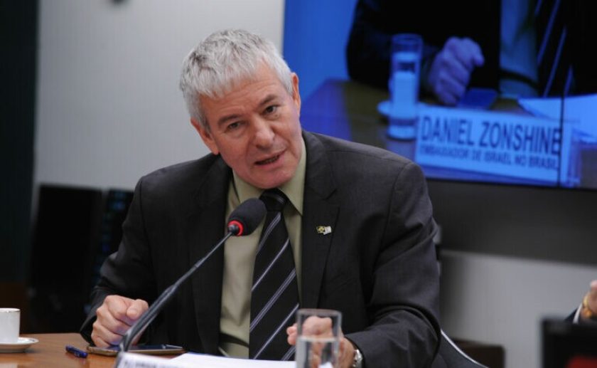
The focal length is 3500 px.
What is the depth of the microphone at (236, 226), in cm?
470.0
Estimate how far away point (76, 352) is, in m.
4.837
